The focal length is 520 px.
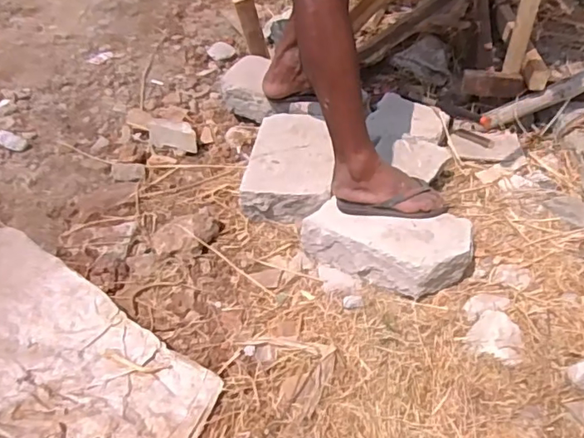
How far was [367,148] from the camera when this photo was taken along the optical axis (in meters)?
1.037

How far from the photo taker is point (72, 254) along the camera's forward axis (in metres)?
1.152

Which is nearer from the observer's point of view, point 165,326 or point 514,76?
point 165,326

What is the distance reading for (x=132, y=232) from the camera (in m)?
1.190

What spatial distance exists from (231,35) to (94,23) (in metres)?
0.693

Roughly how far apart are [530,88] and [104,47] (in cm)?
160.1

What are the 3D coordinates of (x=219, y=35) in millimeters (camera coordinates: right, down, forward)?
(-283, -729, 2111)

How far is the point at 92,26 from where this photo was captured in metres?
2.338

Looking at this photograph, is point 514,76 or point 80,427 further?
point 514,76

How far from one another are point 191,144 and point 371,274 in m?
0.704

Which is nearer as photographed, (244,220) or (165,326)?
(165,326)

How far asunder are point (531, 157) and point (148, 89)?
1.246 metres

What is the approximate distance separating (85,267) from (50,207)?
302mm

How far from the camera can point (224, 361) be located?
3.068ft

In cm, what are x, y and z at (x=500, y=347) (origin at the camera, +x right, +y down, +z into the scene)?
(36.4, 22.5, 87.7)

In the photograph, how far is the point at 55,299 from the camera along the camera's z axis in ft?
3.431

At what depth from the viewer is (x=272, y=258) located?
109.6 cm

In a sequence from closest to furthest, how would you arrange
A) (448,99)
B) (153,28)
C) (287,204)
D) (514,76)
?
(287,204)
(514,76)
(448,99)
(153,28)

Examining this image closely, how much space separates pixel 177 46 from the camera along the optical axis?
6.803ft

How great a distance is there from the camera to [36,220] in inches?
49.72

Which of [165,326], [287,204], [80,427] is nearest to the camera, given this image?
[80,427]

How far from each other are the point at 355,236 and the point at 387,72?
0.861 m

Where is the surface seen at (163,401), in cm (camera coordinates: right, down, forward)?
(-20.6, 29.5, 86.4)
